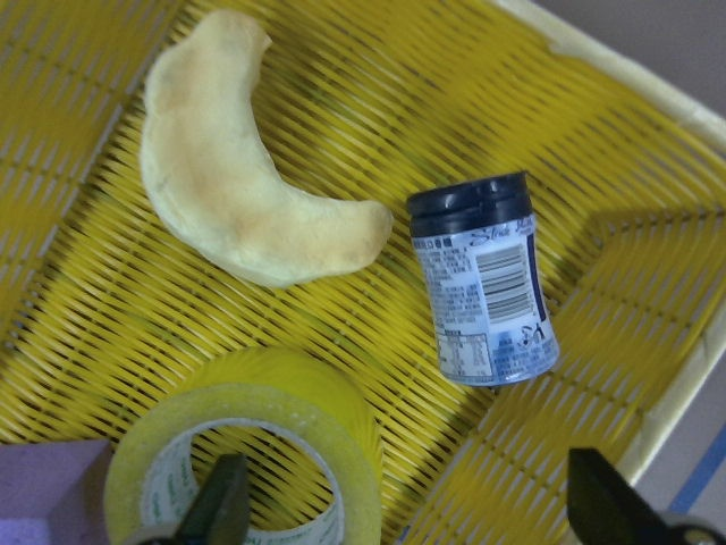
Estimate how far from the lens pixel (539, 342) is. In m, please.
~0.200 m
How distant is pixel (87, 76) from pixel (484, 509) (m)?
~0.251 m
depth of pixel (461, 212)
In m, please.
~0.191 m
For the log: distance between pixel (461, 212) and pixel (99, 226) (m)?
~0.166 m
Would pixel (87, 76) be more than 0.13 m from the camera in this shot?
yes
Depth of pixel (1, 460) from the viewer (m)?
~0.237 m
